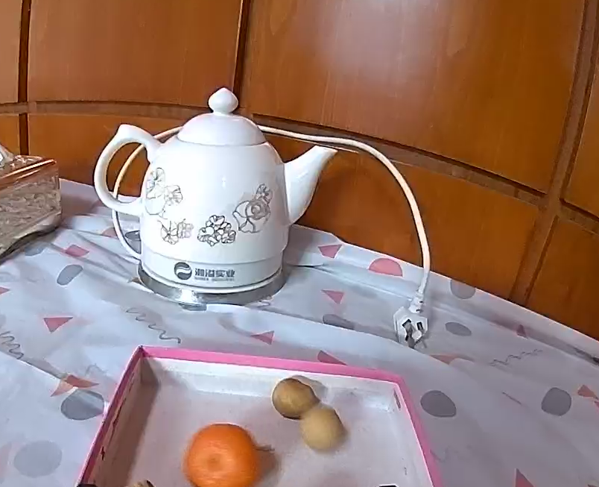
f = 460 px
Along the camera's viewing axis, the spot at pixel (249, 122) is 16.8 inches out.
From the spot at pixel (594, 163) to the spot at pixel (501, 464) it is 14.0 inches.
The spot at pixel (308, 57) sits 20.0 inches from the camera.
The z-distance from the camera to the spot at pixel (317, 118) is 20.8 inches.
Ranking the spot at pixel (359, 213) and the spot at pixel (506, 418) by depth, the farther comes out as the spot at pixel (359, 213).
